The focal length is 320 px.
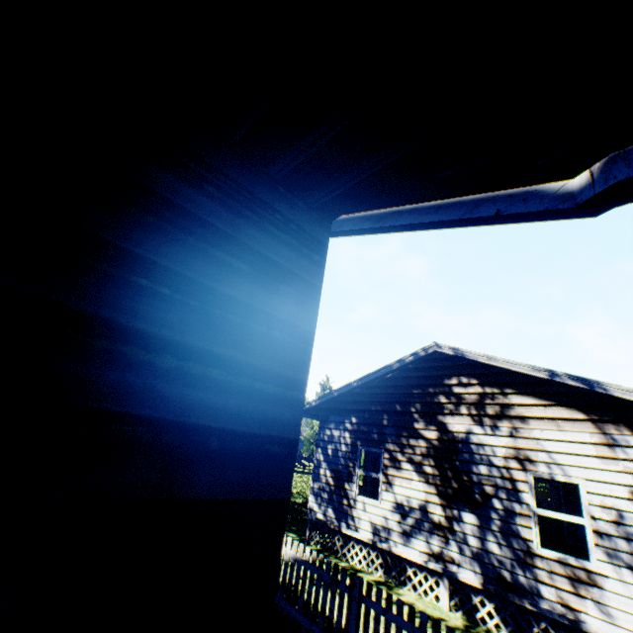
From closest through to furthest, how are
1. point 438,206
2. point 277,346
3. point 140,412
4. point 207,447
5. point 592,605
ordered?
point 140,412 → point 207,447 → point 277,346 → point 438,206 → point 592,605

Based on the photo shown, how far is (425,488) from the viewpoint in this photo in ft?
28.9

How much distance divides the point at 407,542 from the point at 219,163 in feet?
34.2

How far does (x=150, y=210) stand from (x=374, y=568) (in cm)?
1195

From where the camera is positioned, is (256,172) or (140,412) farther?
(256,172)

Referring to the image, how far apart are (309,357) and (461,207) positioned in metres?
1.14

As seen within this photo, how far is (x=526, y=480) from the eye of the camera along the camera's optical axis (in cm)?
729

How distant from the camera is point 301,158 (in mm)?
1414

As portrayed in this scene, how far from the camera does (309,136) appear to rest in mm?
1307

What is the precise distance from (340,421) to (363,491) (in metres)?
3.94

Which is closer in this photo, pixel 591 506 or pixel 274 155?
pixel 274 155

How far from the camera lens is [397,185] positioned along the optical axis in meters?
1.48

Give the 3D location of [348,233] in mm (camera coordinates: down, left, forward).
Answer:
(-634, -247, 2430)

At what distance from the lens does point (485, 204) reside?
1591 mm

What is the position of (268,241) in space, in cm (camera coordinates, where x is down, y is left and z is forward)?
(-34, 22, 143)

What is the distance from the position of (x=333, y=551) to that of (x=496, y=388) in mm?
7523

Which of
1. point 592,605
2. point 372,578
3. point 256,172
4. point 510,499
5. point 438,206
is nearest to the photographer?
point 256,172

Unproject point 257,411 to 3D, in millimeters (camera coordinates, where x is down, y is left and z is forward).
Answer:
(376, 232, 1247)

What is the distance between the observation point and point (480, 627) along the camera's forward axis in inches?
274

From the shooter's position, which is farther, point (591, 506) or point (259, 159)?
point (591, 506)

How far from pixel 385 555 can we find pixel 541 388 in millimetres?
6317

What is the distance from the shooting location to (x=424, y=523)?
852 centimetres

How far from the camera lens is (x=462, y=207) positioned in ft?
5.53
